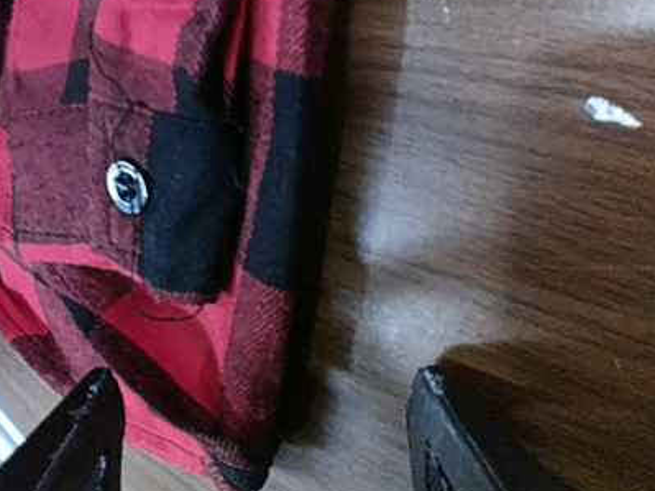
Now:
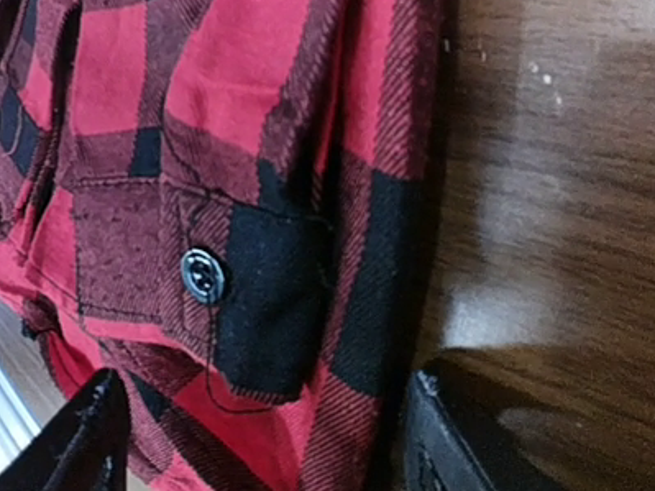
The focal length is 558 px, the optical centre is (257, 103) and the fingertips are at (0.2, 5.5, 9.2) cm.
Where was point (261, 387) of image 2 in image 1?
[180, 288]
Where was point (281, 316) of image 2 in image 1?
[198, 216]
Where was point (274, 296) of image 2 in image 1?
[191, 197]
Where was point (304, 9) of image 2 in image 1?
out of view
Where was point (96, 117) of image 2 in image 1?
[32, 54]
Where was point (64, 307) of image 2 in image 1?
[1, 242]
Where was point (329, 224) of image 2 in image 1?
[239, 126]
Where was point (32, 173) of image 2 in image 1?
out of view
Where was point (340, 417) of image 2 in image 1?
[255, 314]
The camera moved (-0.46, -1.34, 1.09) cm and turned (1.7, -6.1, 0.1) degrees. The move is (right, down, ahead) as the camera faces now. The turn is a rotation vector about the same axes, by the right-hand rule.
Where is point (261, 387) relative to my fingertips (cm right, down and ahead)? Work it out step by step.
Same point in image 1: (180, 288)
Lens distortion: too large to triangulate
Estimated depth ≈ 9.6 cm
Right of the camera ≈ 0.1 cm
Down from the camera ≈ 5.4 cm
From the fingertips = (right, down, depth) - fingertips = (0.1, 5.4, 9.6) - (0.2, 5.5, 9.2) = (-0.1, -0.1, 0.4) cm
Between the fingers? yes
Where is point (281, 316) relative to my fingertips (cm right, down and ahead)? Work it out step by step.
Same point in image 1: (198, 216)
Lens distortion: too large to triangulate
Estimated depth ≈ 9.8 cm
Right of the camera ≈ 0.4 cm
Down from the camera ≈ 3.9 cm
From the fingertips = (right, down, depth) - fingertips = (0.4, 3.9, 9.8) - (0.2, 5.5, 9.2) = (0.2, -1.6, 0.6) cm
Between the fingers? maybe
